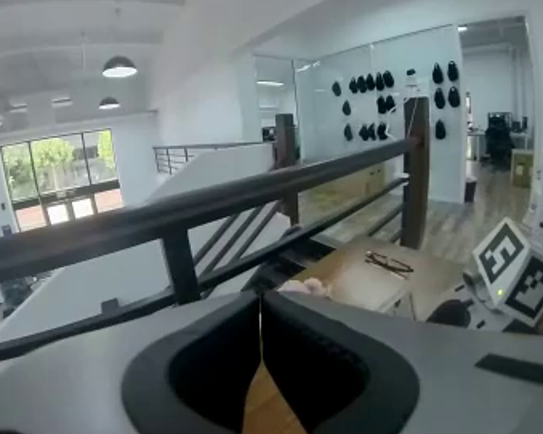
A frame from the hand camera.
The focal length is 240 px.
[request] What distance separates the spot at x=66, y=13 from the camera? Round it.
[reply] 2.3 m
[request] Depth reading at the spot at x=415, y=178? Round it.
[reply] 1.5 m
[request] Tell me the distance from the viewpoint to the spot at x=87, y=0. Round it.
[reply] 2.1 m
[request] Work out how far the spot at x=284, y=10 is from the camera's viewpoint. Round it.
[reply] 1.8 m
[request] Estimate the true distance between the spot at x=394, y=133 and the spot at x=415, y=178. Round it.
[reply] 2.3 m
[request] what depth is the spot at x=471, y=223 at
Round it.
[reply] 2.3 m
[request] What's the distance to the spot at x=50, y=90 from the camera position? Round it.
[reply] 3.6 m
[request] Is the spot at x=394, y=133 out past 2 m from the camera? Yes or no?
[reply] yes
